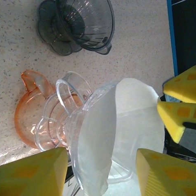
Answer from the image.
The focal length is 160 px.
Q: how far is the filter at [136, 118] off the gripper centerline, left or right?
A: 3.6 cm to the right
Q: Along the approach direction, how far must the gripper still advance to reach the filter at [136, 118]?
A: 7.2 cm
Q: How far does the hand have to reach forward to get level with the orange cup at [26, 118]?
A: 13.2 cm
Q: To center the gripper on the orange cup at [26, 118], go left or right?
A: left
